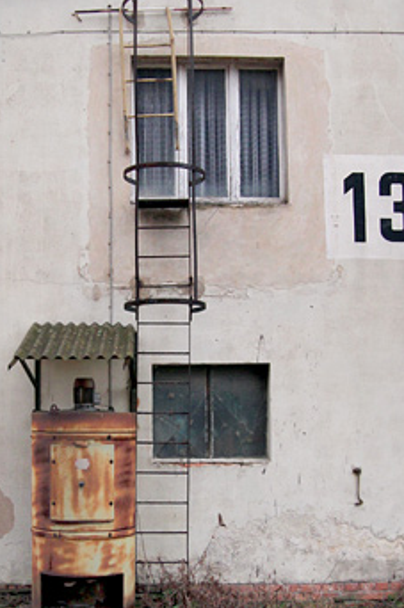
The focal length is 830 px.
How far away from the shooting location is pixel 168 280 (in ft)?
25.4

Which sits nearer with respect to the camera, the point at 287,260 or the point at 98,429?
the point at 98,429

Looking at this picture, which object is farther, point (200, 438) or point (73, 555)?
point (200, 438)

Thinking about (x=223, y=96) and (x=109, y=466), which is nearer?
(x=109, y=466)

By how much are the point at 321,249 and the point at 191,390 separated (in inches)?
70.6

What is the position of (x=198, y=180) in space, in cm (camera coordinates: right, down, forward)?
(-4, -108, 743)

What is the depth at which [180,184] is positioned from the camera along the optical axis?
26.6ft

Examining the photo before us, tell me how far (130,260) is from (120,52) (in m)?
1.95

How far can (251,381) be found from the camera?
7.82 m

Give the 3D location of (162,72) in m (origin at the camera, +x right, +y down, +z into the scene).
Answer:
(-0.39, -2.24, 8.21)

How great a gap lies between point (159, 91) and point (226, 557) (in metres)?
4.47

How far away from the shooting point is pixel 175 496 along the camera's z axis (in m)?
7.44

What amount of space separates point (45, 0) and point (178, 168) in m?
2.14

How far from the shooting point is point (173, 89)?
25.3 feet

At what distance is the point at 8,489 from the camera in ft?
24.2

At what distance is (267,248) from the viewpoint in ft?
25.8

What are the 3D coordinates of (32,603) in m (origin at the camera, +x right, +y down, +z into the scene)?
(-1.41, 2.51, 6.66)

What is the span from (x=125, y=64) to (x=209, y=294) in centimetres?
234

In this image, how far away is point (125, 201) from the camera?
785cm

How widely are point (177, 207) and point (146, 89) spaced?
124 cm

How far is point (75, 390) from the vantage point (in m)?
6.97
